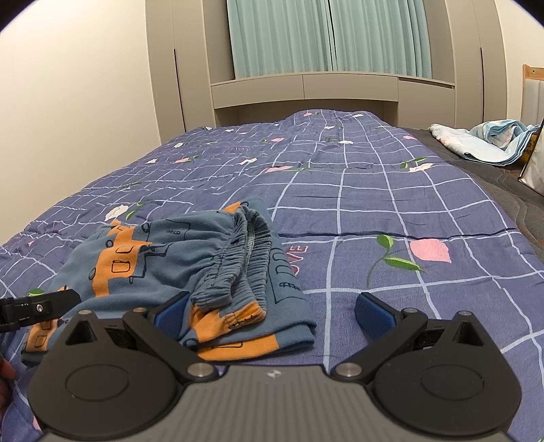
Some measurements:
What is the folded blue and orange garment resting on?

It is resting on a purple-blue quilt with a floral pattern.

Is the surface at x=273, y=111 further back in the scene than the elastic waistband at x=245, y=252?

Yes

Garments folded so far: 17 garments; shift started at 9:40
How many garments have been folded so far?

17 garments

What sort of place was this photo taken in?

It looks like a bedroom, with a large bed in front of a headboard.

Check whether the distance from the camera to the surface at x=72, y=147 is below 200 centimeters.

Yes

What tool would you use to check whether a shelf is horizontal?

A spirit level

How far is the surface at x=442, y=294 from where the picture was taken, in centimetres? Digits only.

13.5

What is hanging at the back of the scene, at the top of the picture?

It is a pale green-blue curtain with vertical folds.

